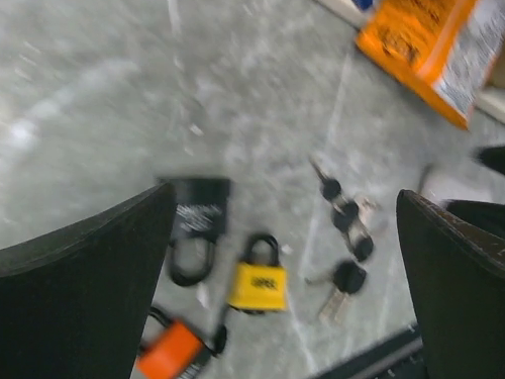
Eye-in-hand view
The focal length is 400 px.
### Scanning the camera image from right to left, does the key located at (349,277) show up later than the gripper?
no

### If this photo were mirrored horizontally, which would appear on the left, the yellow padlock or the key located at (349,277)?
the key

